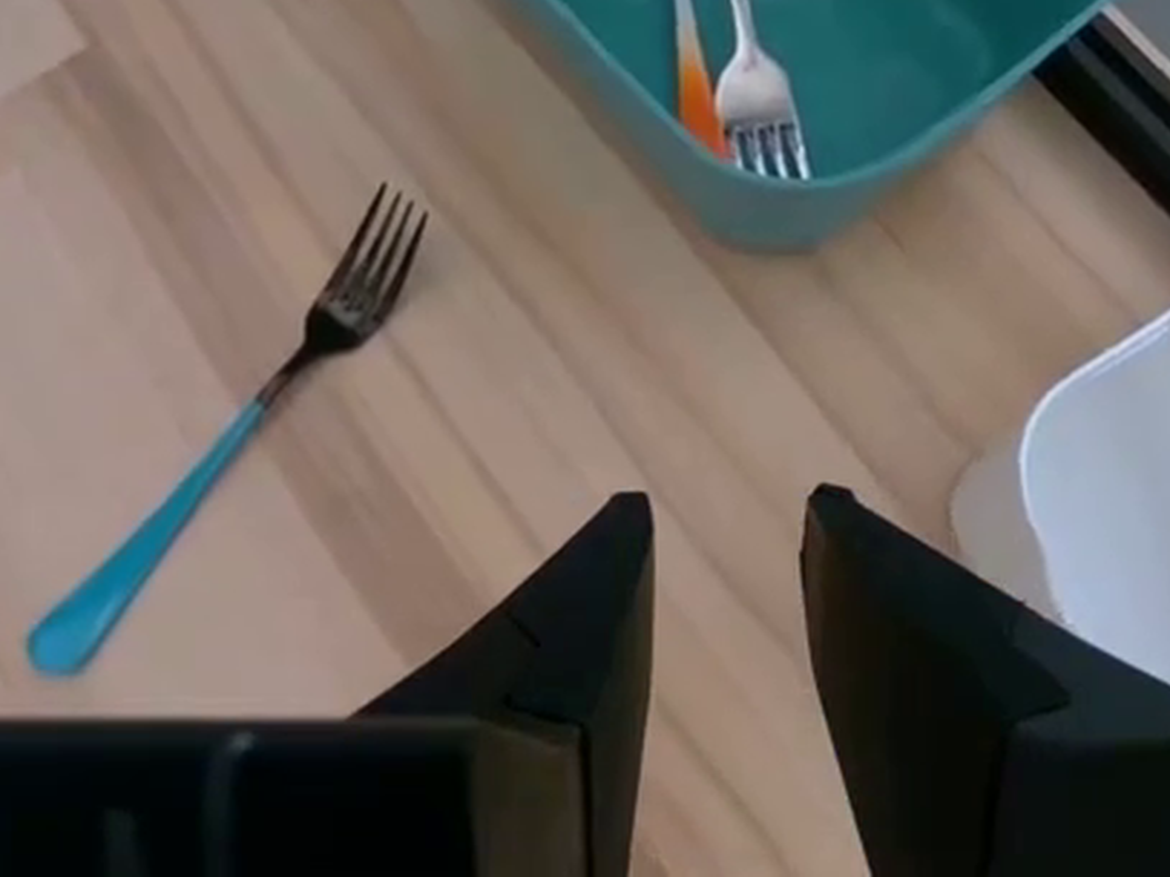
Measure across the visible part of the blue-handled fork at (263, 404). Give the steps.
Actual size: about 17.5 cm
Edge pixels: (53, 673), (419, 207)
Size in the image = sqrt((419 - 53)^2 + (673 - 207)^2) = 593 px
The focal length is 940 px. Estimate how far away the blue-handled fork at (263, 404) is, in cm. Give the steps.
Distance from the camera = focal length * actual size / size in the image = 940 * 17.5 / 593 = 27.7 cm
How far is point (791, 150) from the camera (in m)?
0.302
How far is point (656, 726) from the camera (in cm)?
26.3
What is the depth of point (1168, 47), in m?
1.261
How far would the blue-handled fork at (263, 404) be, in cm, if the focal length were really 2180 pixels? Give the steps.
Distance from the camera = focal length * actual size / size in the image = 2180 * 17.5 / 593 = 64.3 cm
